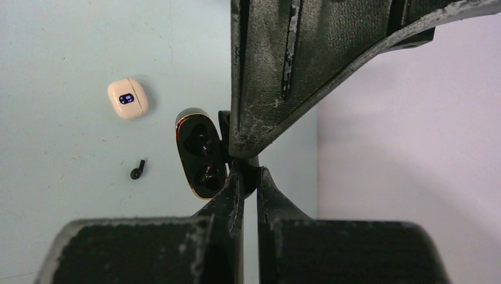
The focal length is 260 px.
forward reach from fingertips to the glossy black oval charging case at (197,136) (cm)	0.9
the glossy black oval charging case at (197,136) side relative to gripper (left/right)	left
